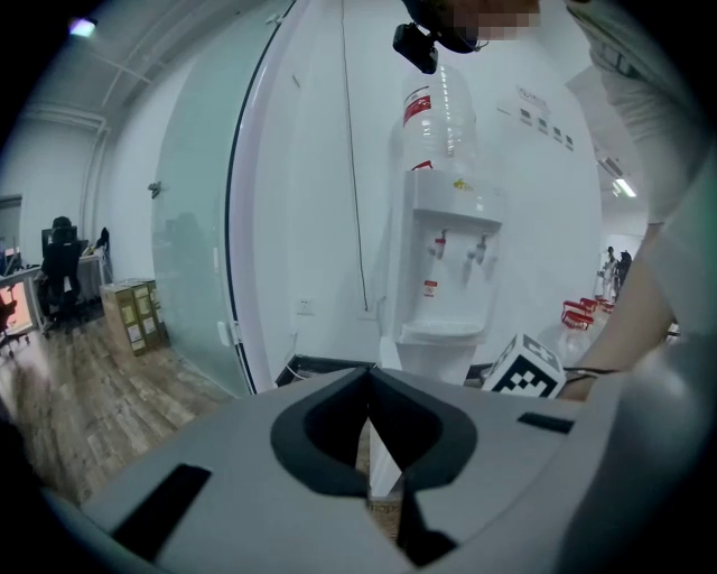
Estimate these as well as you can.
The dispenser at pixel (x=448, y=259) appears at a camera distance of 16.4 inches.
Relative to the camera, pixel (x=264, y=262) sits at a depth of 21.8 inches.
A straight line from the dispenser at pixel (x=448, y=259) to pixel (x=482, y=322) would be 8.3 inches long.
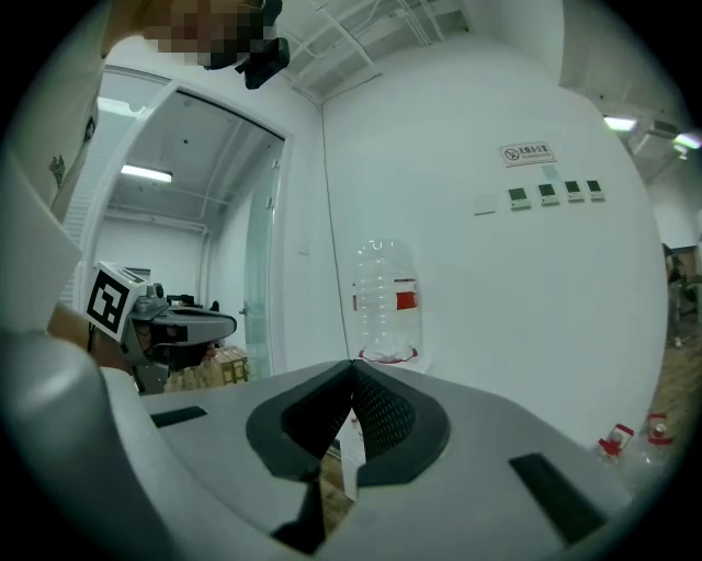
Pixel (x=228, y=179) appears at a camera distance of 90.1 inches.
Relative to the camera, pixel (x=402, y=342) sits at a depth of 21.5 inches.
A straight line from pixel (x=445, y=237) to pixel (x=402, y=342) would be 17.9 inches long.
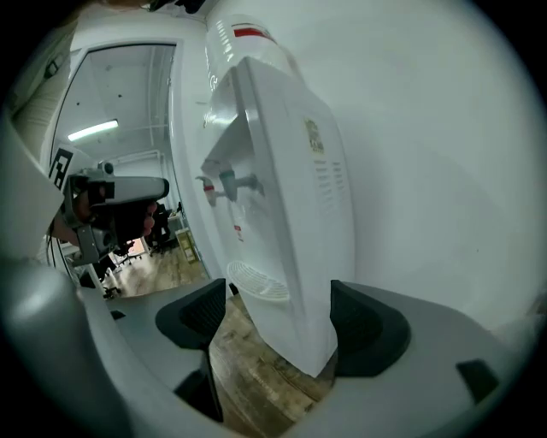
The drip tray at pixel (x=257, y=281) appears at a camera distance of 10.4 inches.
Relative to the camera, the dispenser at pixel (x=282, y=223) sits at a depth of 6.3 inches.
A straight line from pixel (x=293, y=284) to the drip tray at pixel (x=257, y=281) would be 4.6 inches long.
